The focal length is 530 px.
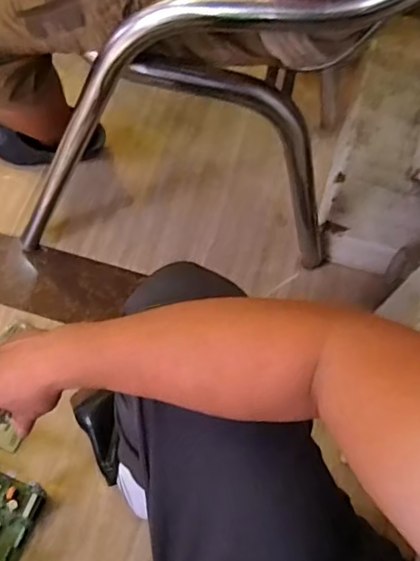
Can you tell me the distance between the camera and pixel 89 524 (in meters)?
0.777

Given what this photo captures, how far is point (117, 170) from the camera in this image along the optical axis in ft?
3.947

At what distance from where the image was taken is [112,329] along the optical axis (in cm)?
41.3

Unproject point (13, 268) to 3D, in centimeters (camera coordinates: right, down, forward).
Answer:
(-39.5, -2.3, 103.2)

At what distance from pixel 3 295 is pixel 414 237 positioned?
0.771 metres

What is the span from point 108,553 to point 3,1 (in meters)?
0.758

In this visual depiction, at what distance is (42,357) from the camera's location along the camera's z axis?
426 mm

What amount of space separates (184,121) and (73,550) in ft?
3.087

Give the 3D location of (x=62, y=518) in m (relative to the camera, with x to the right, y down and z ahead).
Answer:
(-0.239, 0.388, 0.781)

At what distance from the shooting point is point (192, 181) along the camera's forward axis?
1.220 m

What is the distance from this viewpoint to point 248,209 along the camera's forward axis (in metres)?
1.200

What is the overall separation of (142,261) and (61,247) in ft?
0.548

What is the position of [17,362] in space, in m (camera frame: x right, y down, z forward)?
(-0.168, 0.070, 0.434)

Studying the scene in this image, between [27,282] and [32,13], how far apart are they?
48.9 cm

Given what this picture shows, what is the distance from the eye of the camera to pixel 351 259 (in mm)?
1080

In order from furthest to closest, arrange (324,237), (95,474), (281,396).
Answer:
(324,237), (95,474), (281,396)

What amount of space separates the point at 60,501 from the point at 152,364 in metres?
0.532

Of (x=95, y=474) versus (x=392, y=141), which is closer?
(x=95, y=474)

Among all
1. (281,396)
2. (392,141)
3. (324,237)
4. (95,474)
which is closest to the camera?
(281,396)

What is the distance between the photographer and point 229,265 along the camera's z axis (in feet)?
3.681

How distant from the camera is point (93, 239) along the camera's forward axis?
1094 mm

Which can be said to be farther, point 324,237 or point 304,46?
point 324,237
